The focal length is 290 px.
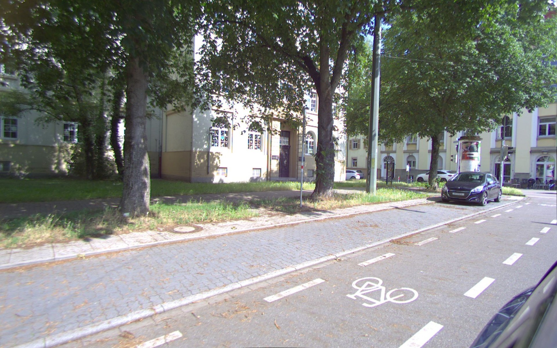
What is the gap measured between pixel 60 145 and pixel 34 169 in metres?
2.21

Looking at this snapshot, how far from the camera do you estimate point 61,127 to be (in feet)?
68.3

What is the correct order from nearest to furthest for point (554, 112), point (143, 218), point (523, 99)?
point (143, 218), point (523, 99), point (554, 112)

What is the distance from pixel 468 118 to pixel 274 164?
1471 centimetres

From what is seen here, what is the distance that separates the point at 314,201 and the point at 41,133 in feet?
66.4

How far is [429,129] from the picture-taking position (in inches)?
776

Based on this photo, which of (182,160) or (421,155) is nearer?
(182,160)

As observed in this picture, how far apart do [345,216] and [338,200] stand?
8.86ft

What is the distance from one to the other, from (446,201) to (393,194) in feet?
8.22

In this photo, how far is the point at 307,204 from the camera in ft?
32.8

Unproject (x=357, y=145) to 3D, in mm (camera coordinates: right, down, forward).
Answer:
(14520, -4249, 50665)

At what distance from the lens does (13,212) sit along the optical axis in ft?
23.1

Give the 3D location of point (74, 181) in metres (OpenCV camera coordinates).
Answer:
(-12.51, 0.63, 18.00)

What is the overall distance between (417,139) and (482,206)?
31731mm

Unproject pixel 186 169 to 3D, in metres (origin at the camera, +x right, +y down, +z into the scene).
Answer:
(-6.38, -0.10, 20.89)

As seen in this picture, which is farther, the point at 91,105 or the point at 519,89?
the point at 91,105

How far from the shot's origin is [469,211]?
10.6m

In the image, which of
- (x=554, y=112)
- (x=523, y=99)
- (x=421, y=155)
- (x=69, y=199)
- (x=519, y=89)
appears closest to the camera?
(x=69, y=199)

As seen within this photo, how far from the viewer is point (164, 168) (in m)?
24.4

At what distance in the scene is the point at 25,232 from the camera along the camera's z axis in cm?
538

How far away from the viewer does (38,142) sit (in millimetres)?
19914

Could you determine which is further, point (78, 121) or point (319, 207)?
point (78, 121)

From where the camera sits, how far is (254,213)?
815 centimetres
